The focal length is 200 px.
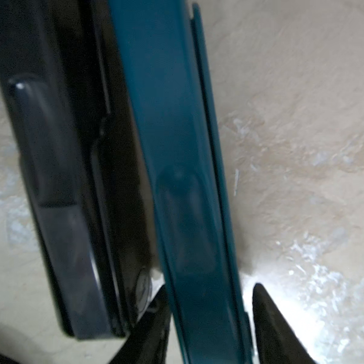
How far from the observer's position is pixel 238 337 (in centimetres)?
7.6

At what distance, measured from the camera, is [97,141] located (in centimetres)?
7.3

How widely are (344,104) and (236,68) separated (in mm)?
48

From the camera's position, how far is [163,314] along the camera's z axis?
3.24 inches

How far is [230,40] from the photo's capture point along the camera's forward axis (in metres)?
0.080

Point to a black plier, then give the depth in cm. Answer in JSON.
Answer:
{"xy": [66, 188], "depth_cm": 7.1}

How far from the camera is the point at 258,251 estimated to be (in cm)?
9.7

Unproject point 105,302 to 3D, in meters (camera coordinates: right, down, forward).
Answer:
(-0.026, 0.040, 0.079)

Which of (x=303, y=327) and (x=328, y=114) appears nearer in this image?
(x=328, y=114)

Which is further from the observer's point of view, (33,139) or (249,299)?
(249,299)

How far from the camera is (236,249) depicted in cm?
9.8

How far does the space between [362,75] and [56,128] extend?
4.49 inches

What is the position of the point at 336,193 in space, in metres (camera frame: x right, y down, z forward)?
(0.072, 0.005, 0.084)

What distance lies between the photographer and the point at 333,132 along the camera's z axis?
0.079 meters

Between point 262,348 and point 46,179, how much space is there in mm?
94

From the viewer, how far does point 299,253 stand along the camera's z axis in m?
0.093

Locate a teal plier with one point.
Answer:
[177,157]

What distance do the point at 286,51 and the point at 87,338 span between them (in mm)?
131
